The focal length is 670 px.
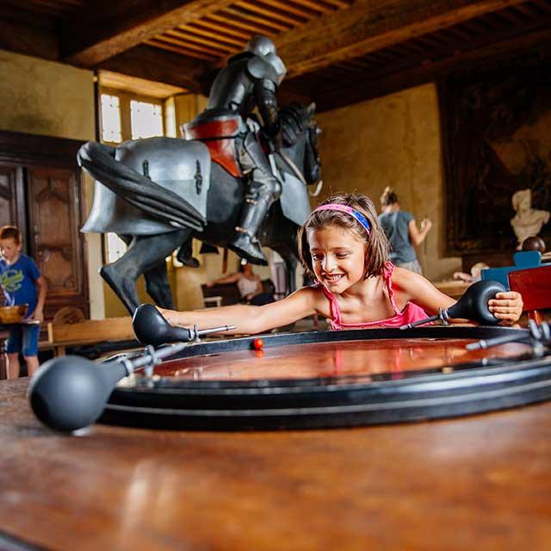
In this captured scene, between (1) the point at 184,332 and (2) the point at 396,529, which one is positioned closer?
(2) the point at 396,529

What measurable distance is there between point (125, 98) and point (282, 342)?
10452 millimetres

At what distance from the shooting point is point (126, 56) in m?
9.59

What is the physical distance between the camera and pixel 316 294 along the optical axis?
2172mm

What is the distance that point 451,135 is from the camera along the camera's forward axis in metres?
11.2

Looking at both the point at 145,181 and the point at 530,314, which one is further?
the point at 145,181

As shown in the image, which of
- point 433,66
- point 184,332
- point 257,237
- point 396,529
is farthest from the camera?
point 433,66

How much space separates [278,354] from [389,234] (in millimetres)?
6340

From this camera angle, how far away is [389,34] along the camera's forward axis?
8.42m

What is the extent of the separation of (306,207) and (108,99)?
651 cm

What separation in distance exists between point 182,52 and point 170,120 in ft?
4.31

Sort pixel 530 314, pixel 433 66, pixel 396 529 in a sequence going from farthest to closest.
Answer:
pixel 433 66, pixel 530 314, pixel 396 529

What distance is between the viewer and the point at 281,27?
905 centimetres

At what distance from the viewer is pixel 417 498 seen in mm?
470

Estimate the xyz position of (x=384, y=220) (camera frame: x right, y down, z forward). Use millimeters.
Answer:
(1207, -606, 7387)

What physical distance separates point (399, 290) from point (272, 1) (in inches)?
276

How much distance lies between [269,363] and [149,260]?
140 inches

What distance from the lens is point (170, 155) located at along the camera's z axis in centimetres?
452

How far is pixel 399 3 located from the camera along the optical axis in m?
8.13

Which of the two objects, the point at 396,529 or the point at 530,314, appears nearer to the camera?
the point at 396,529

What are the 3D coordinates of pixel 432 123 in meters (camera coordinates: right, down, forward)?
(2.70, -2.61, 11.47)

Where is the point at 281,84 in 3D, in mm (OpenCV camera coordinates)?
(112, -3318, 11602)

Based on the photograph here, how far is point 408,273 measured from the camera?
2.10m
